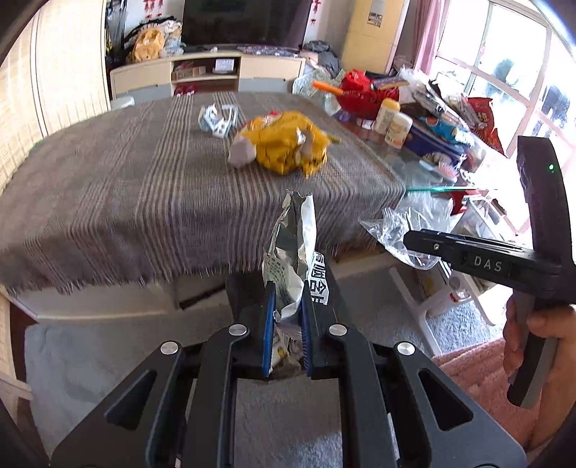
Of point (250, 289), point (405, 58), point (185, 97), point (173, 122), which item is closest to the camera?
point (250, 289)

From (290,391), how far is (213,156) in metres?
0.528

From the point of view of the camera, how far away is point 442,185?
0.425 meters

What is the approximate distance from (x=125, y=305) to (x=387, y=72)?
91.29 inches

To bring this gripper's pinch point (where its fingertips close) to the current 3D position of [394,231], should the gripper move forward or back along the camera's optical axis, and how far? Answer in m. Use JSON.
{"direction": "forward", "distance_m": 0.075}

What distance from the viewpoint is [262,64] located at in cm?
126.9

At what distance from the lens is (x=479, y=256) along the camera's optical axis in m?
0.099

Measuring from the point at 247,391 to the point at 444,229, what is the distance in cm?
57.1

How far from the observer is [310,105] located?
57.6cm

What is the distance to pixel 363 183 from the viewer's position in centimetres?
33.6

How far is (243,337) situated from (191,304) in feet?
1.618

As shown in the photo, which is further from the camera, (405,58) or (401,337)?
(405,58)

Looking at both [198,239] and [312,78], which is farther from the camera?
[312,78]

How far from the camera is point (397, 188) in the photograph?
0.351m

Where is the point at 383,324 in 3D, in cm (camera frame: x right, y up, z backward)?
(28.4, -27.7, -58.1)

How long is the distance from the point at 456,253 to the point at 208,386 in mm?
155

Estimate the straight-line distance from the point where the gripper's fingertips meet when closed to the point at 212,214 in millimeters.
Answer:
166

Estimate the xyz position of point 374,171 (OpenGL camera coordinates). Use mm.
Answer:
(154, 109, -369)

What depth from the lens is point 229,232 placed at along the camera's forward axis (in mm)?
293

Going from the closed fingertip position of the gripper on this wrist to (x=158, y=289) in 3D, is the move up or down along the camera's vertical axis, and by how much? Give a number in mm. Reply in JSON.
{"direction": "down", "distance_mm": 94}

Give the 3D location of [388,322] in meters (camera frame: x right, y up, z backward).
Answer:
(0.303, -0.275, -0.586)

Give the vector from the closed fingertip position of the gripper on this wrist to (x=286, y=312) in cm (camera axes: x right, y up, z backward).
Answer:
(-0.1, -0.6, 2.2)

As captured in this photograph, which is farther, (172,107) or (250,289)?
(172,107)

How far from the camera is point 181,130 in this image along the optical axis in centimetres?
37.2

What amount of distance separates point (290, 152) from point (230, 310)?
1.384ft

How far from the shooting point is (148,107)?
18.22 inches

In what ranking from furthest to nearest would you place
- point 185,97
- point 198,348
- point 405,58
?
point 405,58
point 185,97
point 198,348
